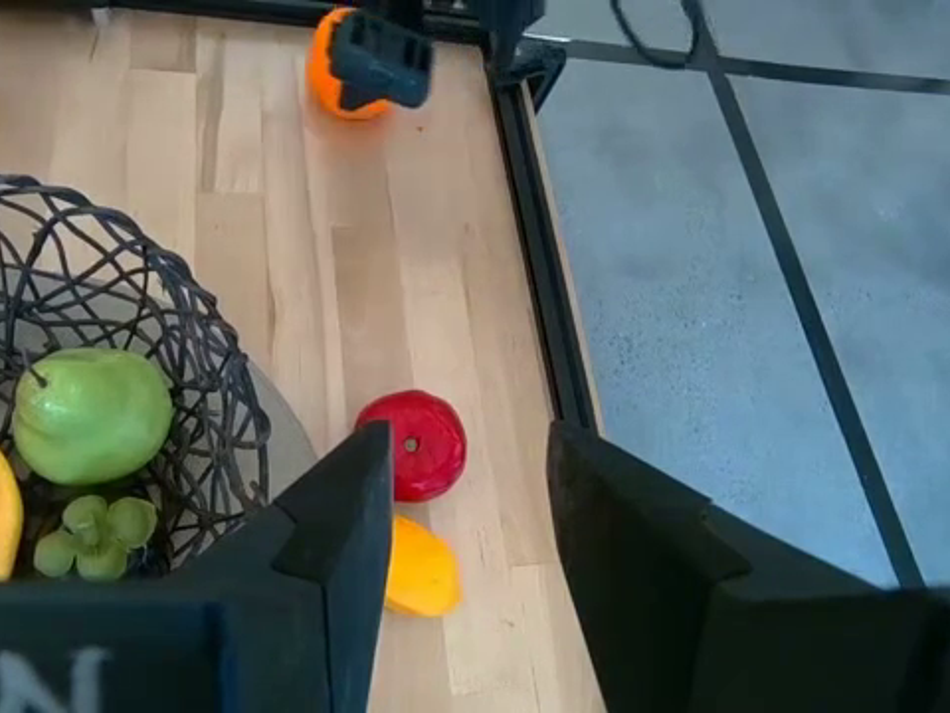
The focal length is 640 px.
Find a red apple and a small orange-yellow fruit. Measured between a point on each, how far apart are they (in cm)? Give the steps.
Red apple: at (410, 446), depth ≈ 36.8 cm
Small orange-yellow fruit: at (424, 567), depth ≈ 35.7 cm
Offset in the image plane ≈ 6.6 cm
Depth offset = 36.8 − 35.7 = 1.1 cm
Total distance = √(offset in the image plane² + depth offset²) = √(6.6² + 1.1²) = 6.7 cm
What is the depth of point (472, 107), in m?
0.545
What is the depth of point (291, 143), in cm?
49.0
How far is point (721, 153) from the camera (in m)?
1.726
